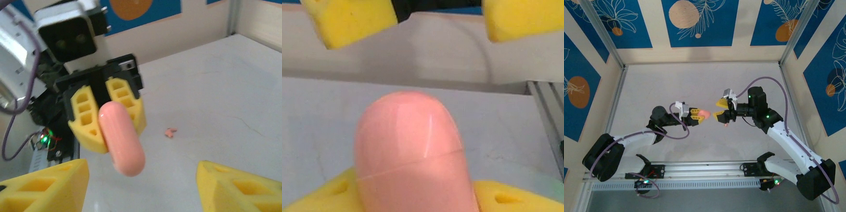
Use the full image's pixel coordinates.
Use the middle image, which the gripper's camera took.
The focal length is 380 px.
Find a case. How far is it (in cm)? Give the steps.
Position in the image: (418, 183)
Endpoints: (364, 207), (472, 182)
Apparent size = √((472 - 364)² + (207 - 182)²) = 111 px
Actual size ≈ 2.0 cm
Distance = focal length · actual size / apparent size = 380 · 2.0 / 111 = 6.8 cm
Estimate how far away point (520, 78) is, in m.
0.73
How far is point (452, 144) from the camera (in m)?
0.07
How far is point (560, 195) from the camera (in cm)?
44.2
